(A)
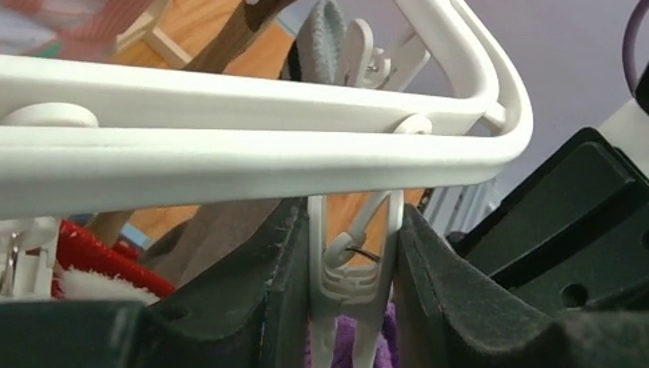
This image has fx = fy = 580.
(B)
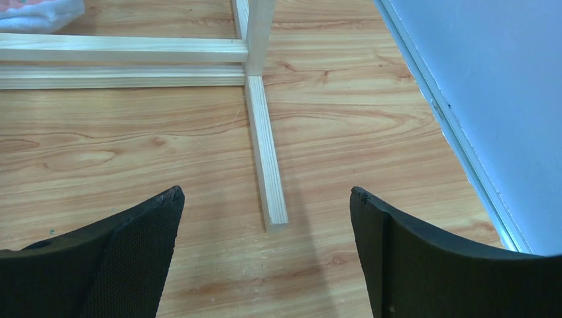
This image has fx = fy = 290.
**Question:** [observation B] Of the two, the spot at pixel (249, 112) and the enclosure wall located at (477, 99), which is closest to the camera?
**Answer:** the spot at pixel (249, 112)

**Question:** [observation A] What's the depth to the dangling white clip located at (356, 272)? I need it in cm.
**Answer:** 13.3cm

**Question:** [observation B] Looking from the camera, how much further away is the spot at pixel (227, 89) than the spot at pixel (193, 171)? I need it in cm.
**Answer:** 4.0cm

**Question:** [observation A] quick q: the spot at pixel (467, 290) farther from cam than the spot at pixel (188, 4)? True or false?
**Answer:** false

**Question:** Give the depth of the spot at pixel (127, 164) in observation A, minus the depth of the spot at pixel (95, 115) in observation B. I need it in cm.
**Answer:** -14.1cm

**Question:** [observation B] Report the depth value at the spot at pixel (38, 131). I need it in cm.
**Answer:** 20.5cm

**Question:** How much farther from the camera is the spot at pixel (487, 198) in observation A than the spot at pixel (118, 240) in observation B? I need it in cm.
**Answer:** 82.3cm

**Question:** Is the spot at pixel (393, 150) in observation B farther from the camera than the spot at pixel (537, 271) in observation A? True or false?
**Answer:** true

